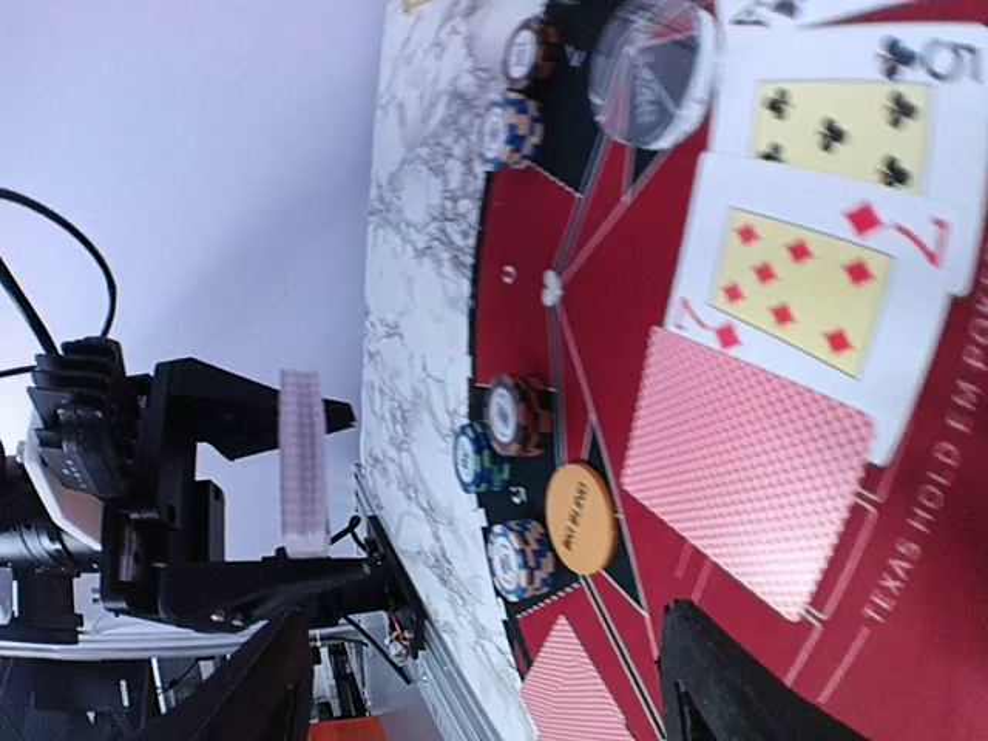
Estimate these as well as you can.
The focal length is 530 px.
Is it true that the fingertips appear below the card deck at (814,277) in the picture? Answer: Yes.
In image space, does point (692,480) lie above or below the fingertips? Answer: Above.
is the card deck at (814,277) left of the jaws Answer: No.
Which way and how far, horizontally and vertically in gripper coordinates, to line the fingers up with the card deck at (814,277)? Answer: Right: 86 millimetres, up: 56 millimetres.
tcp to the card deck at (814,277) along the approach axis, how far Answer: 55 millimetres.
